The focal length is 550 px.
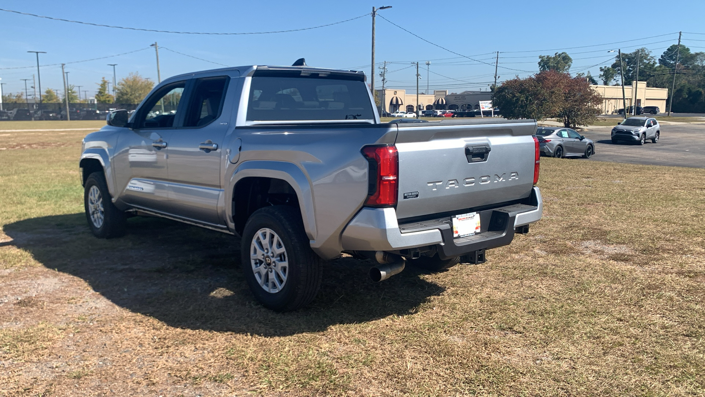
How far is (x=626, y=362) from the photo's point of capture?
364cm

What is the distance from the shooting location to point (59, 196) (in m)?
10.3

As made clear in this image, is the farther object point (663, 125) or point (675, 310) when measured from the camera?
point (663, 125)

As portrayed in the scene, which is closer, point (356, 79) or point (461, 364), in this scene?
point (461, 364)

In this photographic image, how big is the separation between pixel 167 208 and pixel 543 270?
401 centimetres

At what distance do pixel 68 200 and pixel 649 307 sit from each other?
9318 millimetres

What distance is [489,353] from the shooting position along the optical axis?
3760mm

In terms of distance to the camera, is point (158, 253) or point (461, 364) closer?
point (461, 364)

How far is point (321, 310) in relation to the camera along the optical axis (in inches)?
181

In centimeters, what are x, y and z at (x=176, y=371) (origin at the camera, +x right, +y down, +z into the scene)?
(-113, 110, 351)

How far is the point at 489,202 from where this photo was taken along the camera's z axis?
447 cm

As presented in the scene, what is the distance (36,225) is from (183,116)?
3.81 metres

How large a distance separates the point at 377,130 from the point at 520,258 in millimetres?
3359

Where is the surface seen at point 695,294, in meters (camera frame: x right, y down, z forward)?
(3.14, 0.87, 5.02)

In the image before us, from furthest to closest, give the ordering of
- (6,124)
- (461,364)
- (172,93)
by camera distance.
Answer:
1. (6,124)
2. (172,93)
3. (461,364)

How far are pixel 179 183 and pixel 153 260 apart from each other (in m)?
1.17

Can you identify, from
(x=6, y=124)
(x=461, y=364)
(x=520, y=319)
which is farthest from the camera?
(x=6, y=124)

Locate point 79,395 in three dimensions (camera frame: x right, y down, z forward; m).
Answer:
(-1.59, 1.15, 3.20)

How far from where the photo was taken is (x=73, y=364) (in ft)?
11.8

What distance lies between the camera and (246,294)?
500 cm

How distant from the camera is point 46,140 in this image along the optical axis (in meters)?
28.8

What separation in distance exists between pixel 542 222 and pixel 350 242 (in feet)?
17.3

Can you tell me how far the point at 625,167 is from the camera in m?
17.9
